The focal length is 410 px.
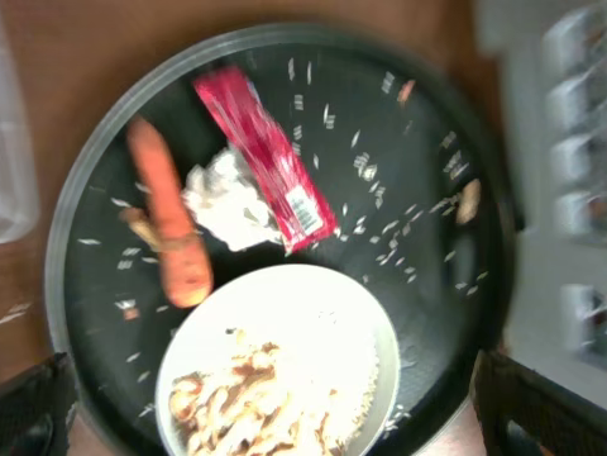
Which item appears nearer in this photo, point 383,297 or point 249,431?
point 249,431

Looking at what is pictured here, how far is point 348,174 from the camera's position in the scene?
320 mm

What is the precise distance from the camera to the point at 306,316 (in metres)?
0.316

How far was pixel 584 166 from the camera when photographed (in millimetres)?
307

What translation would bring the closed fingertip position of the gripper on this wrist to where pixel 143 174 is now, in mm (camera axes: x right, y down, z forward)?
(-96, -68, 162)

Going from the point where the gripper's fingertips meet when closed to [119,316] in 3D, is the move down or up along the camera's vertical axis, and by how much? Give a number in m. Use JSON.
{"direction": "down", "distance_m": 0.027}

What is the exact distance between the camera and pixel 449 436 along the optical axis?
1.289 ft

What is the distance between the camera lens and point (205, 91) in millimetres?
267

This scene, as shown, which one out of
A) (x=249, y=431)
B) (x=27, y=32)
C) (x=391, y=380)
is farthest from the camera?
(x=391, y=380)

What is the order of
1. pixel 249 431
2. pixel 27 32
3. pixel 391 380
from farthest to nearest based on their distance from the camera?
pixel 391 380 → pixel 249 431 → pixel 27 32

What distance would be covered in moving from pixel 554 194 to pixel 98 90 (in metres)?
0.337

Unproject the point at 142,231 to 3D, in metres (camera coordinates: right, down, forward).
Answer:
(-0.110, 0.002, 0.273)

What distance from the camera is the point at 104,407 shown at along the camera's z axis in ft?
0.902

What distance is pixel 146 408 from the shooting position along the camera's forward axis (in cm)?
29.1

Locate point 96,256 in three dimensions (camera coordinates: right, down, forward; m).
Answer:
(-0.140, 0.019, 0.268)

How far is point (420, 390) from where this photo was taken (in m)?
0.369

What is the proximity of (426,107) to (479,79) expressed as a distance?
0.062 meters

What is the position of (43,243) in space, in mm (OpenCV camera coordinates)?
(-172, 10, 260)

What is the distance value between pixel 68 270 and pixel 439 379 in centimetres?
31.7

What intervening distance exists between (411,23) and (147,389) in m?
0.343

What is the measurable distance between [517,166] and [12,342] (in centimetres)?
40.0

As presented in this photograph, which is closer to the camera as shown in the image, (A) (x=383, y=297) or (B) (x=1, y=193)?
(B) (x=1, y=193)

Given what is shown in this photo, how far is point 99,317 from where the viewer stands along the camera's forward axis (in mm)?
273

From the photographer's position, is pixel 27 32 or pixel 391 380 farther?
pixel 391 380

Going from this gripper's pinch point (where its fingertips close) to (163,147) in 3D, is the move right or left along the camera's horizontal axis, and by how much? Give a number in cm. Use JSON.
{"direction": "left", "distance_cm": 8.4}

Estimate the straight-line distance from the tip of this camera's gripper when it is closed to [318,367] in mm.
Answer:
240

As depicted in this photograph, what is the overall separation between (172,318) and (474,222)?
260 millimetres
